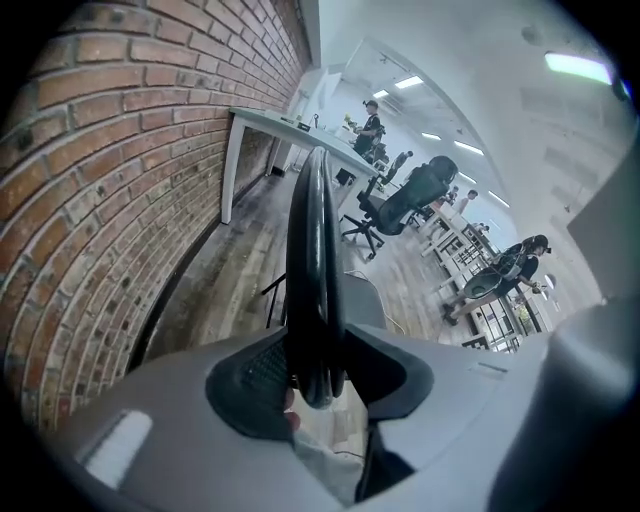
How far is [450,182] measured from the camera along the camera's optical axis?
89.2 centimetres

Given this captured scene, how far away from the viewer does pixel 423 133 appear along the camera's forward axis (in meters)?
3.54

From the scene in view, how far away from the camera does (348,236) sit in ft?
5.39

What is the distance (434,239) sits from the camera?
3098mm

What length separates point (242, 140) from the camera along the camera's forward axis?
0.78m

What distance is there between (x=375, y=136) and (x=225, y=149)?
270.9cm

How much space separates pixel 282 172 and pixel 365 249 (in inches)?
58.23

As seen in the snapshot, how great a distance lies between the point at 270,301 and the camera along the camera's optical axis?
0.80 meters

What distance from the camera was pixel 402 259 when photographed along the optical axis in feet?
6.26

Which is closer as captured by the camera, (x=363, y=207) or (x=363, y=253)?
(x=363, y=207)

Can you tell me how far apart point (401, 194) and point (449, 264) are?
2.52m

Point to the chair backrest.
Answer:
(312,250)

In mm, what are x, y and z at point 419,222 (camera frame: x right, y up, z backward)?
(2595, 749, -3462)

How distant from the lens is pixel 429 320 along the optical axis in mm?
1317

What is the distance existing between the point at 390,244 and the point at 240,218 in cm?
189.9

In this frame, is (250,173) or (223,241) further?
(250,173)

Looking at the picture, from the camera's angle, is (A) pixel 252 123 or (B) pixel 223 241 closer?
(A) pixel 252 123

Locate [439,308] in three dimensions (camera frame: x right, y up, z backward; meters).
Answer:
(1.535, -0.735, -1.560)
